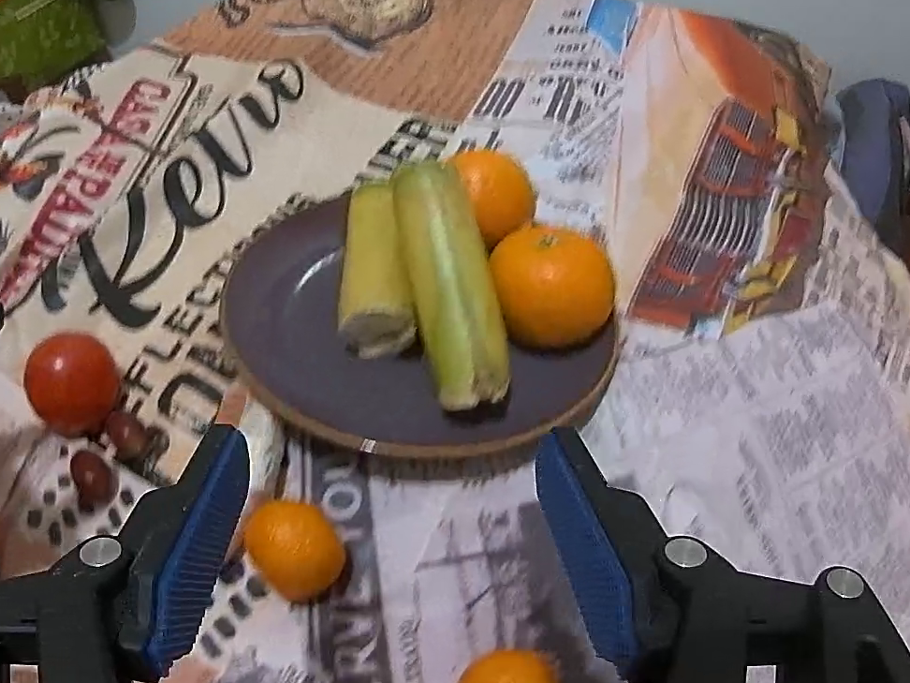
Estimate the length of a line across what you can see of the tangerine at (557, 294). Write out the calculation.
Actual size: about 5.7 cm
Opposite edges: (539, 226), (571, 344)
Size in the image = sqrt((571 - 539)^2 + (344 - 226)^2) = 122 px
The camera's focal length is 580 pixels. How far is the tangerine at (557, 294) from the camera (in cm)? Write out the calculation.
Depth = focal length * actual size / size in the image = 580 * 5.7 / 122 = 27.1 cm
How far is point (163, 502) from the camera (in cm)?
8.6
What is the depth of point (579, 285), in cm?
24.9
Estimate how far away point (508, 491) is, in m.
0.22
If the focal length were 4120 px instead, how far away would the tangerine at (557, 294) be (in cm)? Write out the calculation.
Depth = focal length * actual size / size in the image = 4120 * 5.7 / 122 = 192.5 cm
